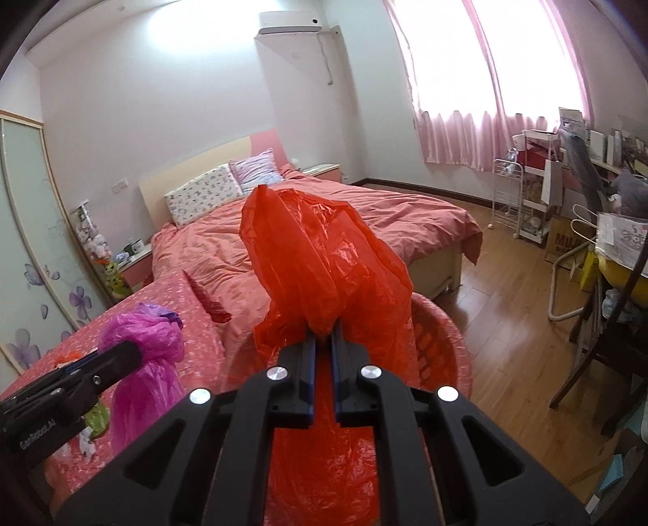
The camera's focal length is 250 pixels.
| camera range to the spot at (134, 164) | 1.72 m |
| larger camera distance the spot at (481, 174) or the translucent red-orange plastic bag at (320, 274) | the spot at (481, 174) |
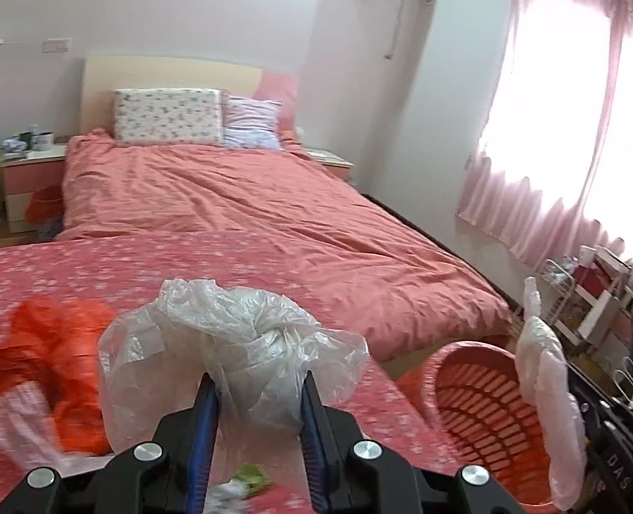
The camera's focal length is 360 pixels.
| camera range to the spot at (474, 260) | 2.66 m |
| larger camera distance the spot at (403, 203) or the spot at (376, 337) | the spot at (403, 203) |
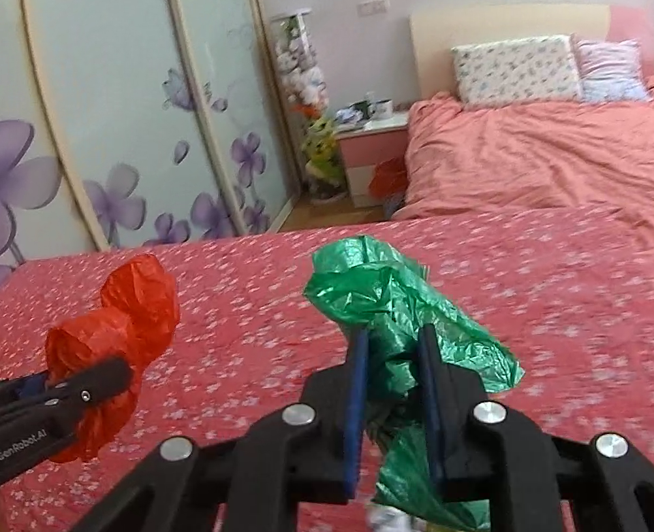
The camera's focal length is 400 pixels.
| camera range to the green bag at (396, 317) | 0.13 m |
| larger camera distance the wardrobe doors at (89, 29) or the spot at (477, 257) | the wardrobe doors at (89, 29) |
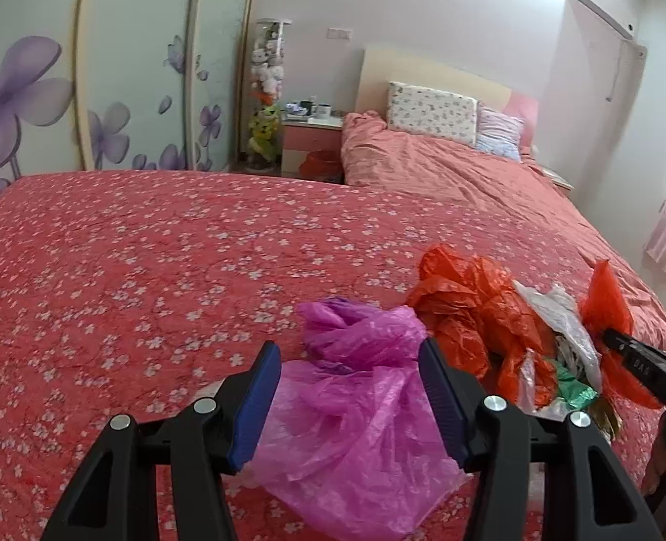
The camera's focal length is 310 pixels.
| camera range to the pink bag at (353, 441) | 0.12 m |
| larger camera distance the spot at (368, 198) or the spot at (202, 347) | the spot at (368, 198) |
